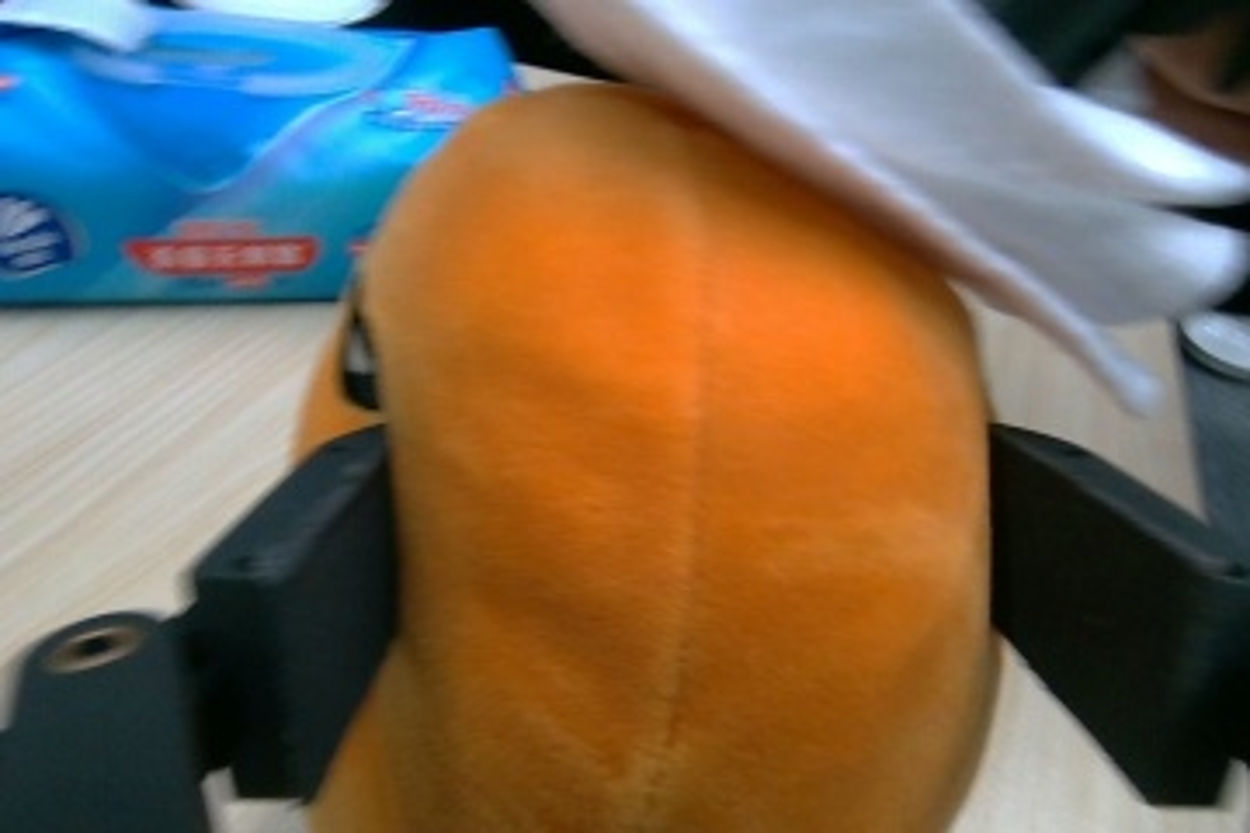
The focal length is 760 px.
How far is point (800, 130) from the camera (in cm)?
7.3
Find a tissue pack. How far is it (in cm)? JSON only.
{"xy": [178, 168], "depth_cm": 23.6}
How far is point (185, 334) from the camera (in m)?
0.260
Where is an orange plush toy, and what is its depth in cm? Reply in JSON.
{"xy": [678, 404], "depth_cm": 6.8}
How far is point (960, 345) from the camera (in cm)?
8.4
